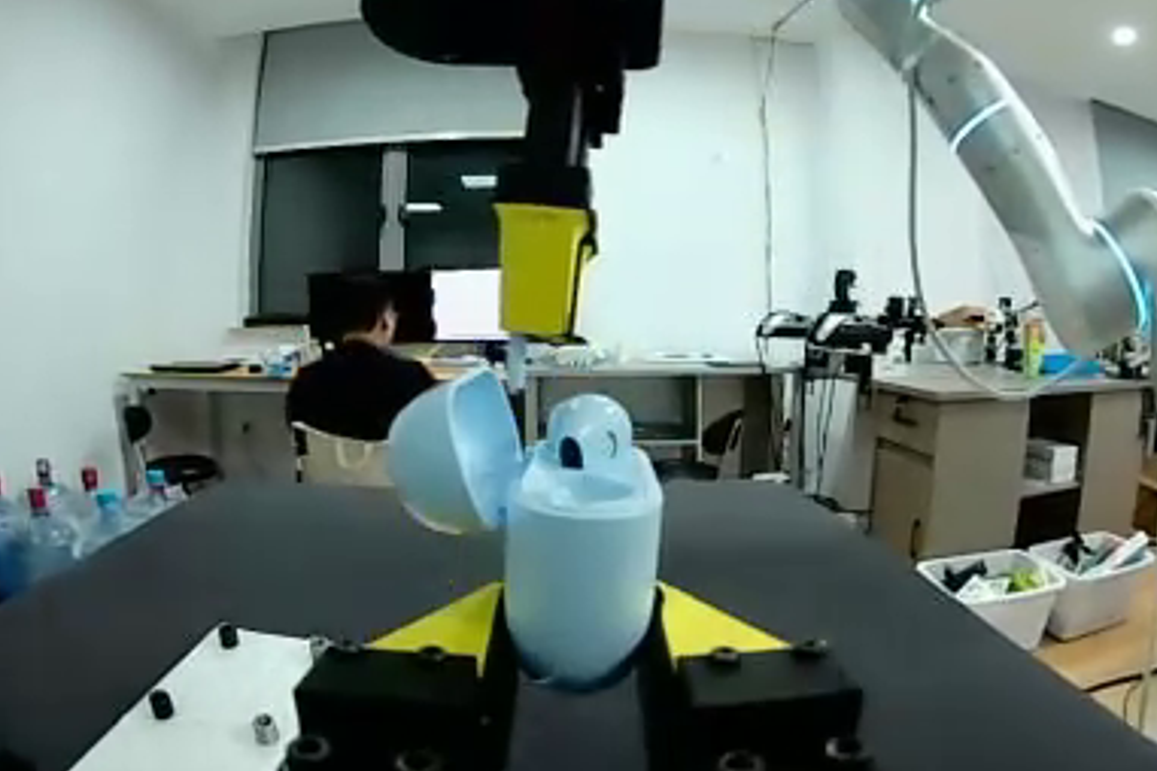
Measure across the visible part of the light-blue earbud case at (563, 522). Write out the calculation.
Physical size: about 5.5 cm
Edge pixels: (457, 380), (646, 634)
Apparent size = sqrt((646 - 457)^2 + (634 - 380)^2) = 317 px
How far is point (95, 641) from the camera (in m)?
0.279
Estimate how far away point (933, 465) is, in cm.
154.9
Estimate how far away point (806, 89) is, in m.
2.896
